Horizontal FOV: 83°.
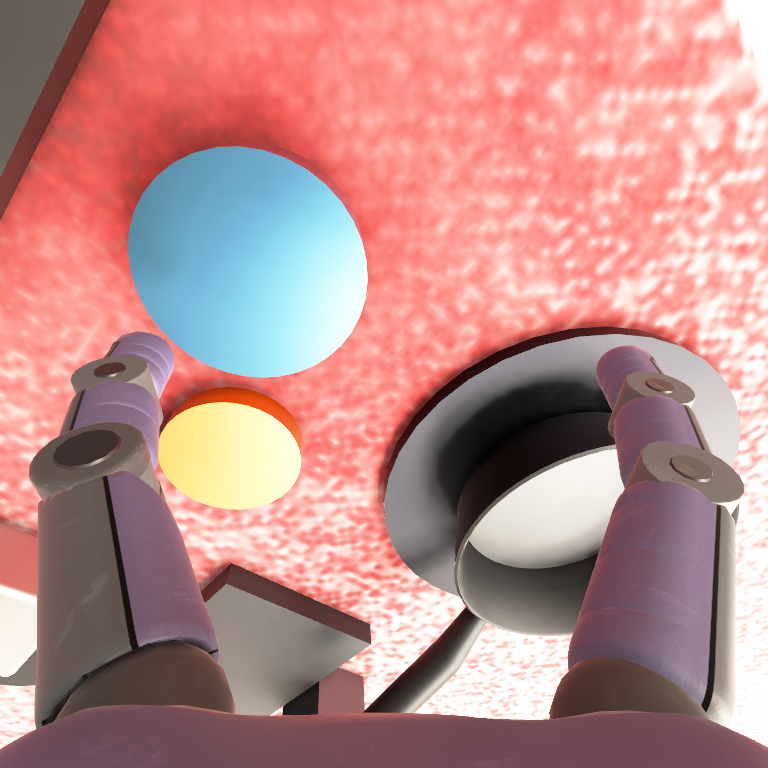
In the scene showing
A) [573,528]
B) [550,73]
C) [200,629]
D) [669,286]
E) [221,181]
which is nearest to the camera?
[200,629]

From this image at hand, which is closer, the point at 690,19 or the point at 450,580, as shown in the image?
the point at 690,19

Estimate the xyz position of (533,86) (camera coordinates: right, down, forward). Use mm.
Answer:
(60, -120, 175)

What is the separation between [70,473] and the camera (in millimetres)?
77

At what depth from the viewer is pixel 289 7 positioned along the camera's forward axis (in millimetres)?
156

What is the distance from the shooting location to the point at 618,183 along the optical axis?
0.646ft

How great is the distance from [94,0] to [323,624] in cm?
35.7

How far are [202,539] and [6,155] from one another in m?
0.229

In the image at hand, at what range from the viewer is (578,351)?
228 mm

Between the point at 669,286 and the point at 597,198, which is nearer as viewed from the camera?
the point at 597,198

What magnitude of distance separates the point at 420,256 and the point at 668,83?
0.121 metres

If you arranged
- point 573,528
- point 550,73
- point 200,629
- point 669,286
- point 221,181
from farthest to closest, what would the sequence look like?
point 573,528, point 669,286, point 550,73, point 221,181, point 200,629

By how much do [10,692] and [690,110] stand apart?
604 millimetres

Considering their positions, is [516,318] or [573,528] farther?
[573,528]

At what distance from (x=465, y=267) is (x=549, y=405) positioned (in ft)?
0.306

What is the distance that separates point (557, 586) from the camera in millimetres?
303

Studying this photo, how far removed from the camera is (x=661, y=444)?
90 millimetres

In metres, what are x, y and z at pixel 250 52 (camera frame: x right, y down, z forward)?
(-0.050, -0.124, 0.162)

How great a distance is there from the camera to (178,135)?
0.567 feet

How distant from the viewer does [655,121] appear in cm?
18.5

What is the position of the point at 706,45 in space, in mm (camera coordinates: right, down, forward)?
(129, -135, 173)

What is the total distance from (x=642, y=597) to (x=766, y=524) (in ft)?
1.263

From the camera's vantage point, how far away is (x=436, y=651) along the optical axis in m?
0.273
